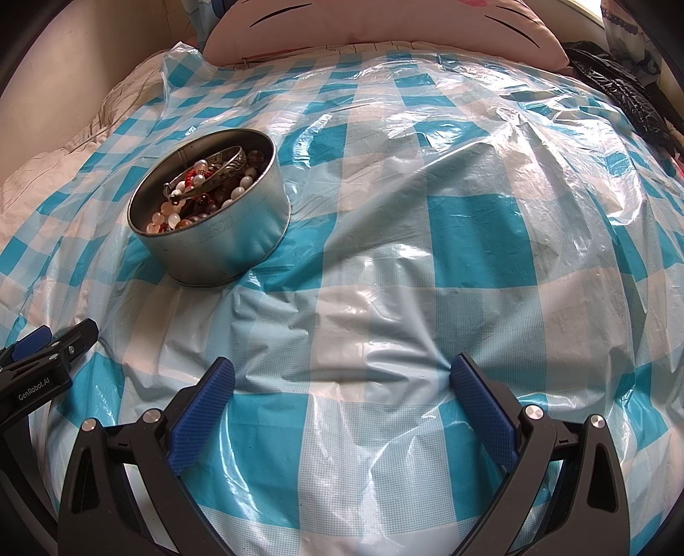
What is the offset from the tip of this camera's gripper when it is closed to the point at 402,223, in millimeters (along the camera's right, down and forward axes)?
(29, -70, 4)

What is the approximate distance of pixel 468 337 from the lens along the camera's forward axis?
10.1cm

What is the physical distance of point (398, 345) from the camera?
10.4 cm

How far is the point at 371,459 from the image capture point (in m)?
0.082

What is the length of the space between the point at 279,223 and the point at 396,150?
96 mm

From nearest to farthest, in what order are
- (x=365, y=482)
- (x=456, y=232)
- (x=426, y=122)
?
(x=365, y=482) → (x=456, y=232) → (x=426, y=122)

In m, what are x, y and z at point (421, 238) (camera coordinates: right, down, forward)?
(0.039, -0.025, 0.128)

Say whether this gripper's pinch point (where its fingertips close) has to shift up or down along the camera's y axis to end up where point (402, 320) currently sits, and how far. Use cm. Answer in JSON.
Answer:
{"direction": "up", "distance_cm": 2.3}

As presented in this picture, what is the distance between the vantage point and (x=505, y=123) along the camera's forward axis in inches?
6.06

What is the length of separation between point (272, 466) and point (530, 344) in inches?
4.62

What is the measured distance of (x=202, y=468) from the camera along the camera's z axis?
0.251 ft

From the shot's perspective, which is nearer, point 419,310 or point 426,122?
point 419,310

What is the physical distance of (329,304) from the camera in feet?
0.386

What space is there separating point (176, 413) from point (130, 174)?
1.001ft

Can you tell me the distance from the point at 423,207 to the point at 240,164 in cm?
10.6

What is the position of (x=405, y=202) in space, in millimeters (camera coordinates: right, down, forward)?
(34, -46, 136)

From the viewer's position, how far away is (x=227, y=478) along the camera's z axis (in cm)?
7.5

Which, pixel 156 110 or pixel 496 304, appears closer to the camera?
pixel 496 304

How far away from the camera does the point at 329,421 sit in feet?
0.290

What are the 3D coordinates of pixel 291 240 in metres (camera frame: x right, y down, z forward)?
(-0.029, -0.026, 0.144)

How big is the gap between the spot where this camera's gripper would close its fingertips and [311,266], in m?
0.050

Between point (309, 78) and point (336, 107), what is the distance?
0.791ft

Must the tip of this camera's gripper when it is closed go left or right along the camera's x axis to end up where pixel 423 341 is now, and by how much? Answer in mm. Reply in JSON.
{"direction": "right", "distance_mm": 32}

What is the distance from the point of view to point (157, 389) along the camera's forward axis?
97 mm

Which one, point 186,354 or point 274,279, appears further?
point 274,279

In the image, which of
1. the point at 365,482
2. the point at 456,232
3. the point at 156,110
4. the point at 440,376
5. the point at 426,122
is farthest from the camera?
the point at 156,110

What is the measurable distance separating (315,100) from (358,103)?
78 millimetres
